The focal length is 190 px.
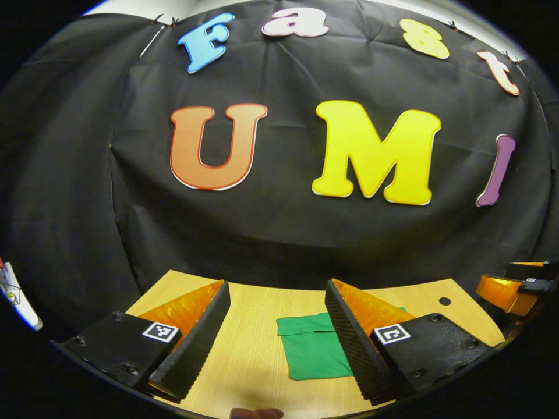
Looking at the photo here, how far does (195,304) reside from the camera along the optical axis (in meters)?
0.098

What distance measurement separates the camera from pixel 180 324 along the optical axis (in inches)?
2.89

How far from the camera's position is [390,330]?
2.39 inches

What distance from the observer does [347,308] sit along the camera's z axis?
9.6 cm

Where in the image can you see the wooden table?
(248, 361)

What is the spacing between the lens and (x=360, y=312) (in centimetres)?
9.1

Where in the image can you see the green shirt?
(313, 346)

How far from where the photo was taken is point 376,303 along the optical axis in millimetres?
98
